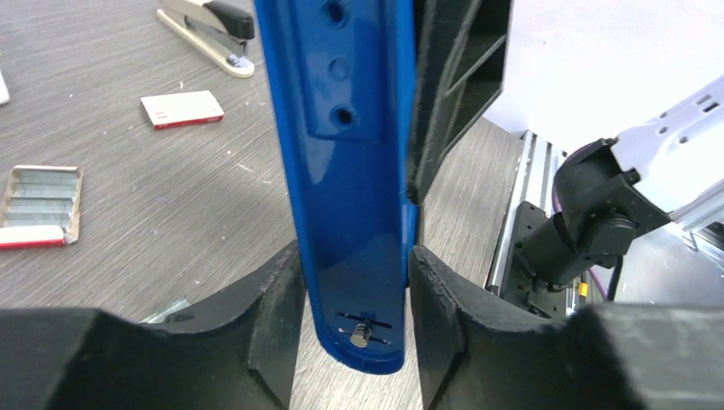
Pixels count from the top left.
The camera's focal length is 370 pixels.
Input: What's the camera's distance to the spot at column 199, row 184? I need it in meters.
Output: Around 0.334m.
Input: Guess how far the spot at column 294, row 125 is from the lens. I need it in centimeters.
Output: About 9.7cm.
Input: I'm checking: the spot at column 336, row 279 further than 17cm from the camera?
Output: no
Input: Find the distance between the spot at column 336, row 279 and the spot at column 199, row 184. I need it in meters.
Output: 0.254m or so.
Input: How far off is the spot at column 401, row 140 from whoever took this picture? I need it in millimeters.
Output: About 96mm.
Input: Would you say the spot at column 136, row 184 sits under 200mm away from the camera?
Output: no
